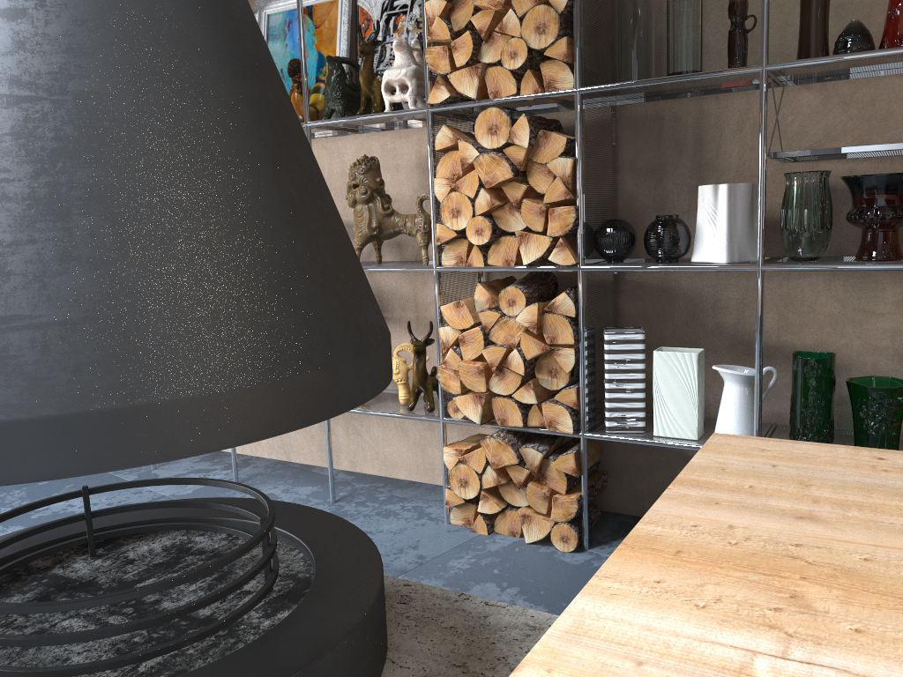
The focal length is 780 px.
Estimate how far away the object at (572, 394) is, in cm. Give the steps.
Endpoints: (554, 398), (596, 380)
True size ≈ 16.7 cm
Size in pixels = sqrt((596 - 554)^2 + (398 - 380)^2) = 46 px
Depth = focal length * true size / size in pixels = 780 * 16.7 / 46 = 283.2 cm
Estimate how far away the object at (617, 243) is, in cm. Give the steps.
Endpoints: (614, 218), (614, 262)
True size ≈ 14.9 cm
Size in pixels = 262 - 218 = 44 px
Depth = focal length * true size / size in pixels = 780 * 14.9 / 44 = 264.1 cm
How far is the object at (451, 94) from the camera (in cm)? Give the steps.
Endpoints: (429, 92), (485, 83)
True size ≈ 20.6 cm
Size in pixels = sqrt((485 - 429)^2 + (92 - 83)^2) = 57 px
Depth = focal length * true size / size in pixels = 780 * 20.6 / 57 = 281.9 cm
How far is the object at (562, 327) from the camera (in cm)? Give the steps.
Endpoints: (541, 328), (578, 328)
True size ≈ 13.1 cm
Size in pixels = 578 - 541 = 37 px
Depth = focal length * true size / size in pixels = 780 * 13.1 / 37 = 276.2 cm
